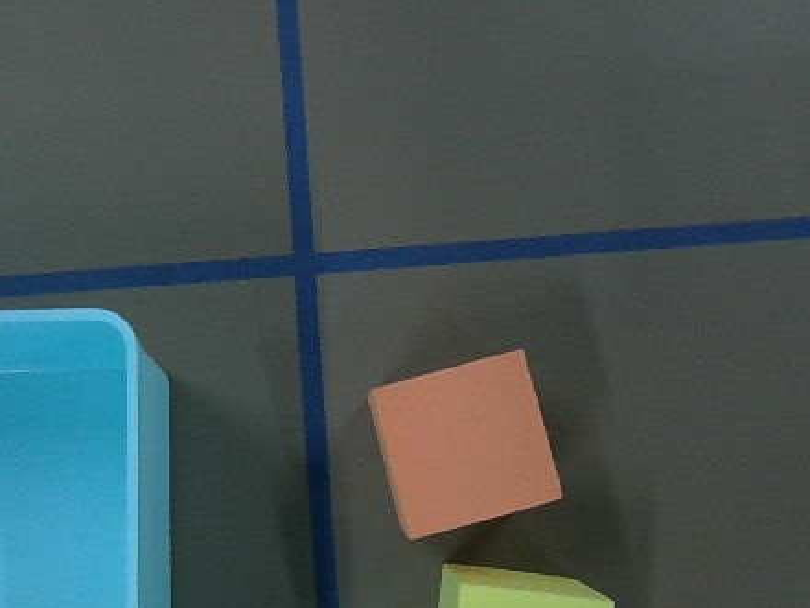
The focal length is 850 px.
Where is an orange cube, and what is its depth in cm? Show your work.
Position in the image: (459, 430)
Edges: (385, 465), (543, 424)
Size in the image = sqrt((543 - 385)**2 + (465 - 424)**2) = 163 px
Real size ~ 6.5 cm
Distance from the camera = focal length * real size / size in the image = 850 * 6.5 / 163 = 33.9 cm
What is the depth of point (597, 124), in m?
0.407
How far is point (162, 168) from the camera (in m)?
0.407
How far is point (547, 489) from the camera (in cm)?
33.6
